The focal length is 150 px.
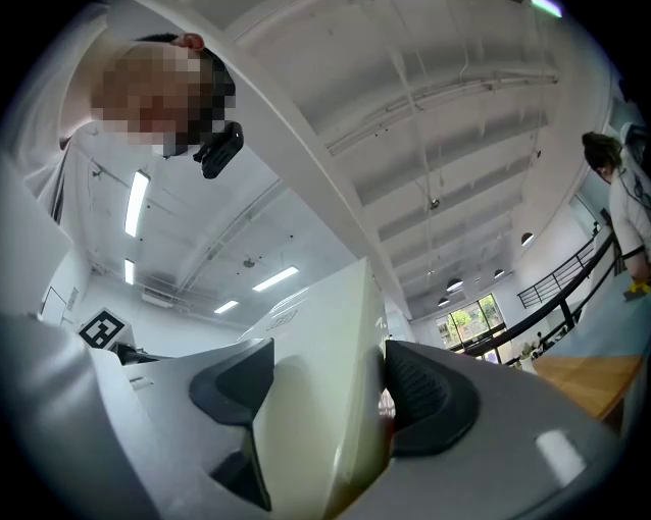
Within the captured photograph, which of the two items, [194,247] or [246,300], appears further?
[246,300]

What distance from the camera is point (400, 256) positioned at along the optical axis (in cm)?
454.9

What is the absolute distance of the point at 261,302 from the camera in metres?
5.64

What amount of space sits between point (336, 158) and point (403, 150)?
1169 mm

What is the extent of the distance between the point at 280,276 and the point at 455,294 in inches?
275.02

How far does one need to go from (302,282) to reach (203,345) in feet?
13.09

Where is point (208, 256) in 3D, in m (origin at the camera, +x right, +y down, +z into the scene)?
(-2.527, -0.089, 2.896)

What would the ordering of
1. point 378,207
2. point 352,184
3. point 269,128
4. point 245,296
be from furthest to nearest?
point 245,296, point 378,207, point 352,184, point 269,128

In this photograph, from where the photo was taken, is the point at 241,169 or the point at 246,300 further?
the point at 246,300

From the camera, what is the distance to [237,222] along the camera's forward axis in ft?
7.77

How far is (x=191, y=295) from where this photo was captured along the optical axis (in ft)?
13.53

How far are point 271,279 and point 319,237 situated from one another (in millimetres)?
1377

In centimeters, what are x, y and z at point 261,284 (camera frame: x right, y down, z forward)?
(-131.6, 51.3, 304.1)

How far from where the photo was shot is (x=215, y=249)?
2793 millimetres

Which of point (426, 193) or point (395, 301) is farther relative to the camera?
point (395, 301)

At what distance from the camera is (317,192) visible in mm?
949

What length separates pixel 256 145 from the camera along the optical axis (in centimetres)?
65.0

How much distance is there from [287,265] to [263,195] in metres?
2.29

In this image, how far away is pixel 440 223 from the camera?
357.9 centimetres

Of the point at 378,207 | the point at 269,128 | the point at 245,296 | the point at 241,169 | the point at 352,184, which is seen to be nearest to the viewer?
the point at 269,128

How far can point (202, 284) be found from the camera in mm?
3987

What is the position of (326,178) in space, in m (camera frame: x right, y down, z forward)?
(0.003, -0.497, 0.888)

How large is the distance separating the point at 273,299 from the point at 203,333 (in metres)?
2.79
